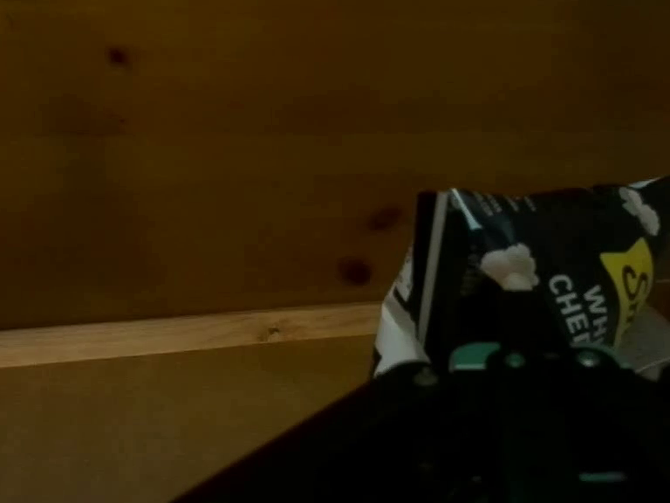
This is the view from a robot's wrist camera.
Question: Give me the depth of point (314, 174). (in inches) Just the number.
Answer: 18.8

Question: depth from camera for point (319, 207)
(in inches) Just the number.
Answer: 19.3

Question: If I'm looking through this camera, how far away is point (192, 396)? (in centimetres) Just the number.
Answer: 44.2

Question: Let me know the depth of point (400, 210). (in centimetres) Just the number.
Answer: 50.2

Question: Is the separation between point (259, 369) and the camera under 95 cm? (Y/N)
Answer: Y

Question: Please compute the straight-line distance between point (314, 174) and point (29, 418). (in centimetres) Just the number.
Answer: 24.4

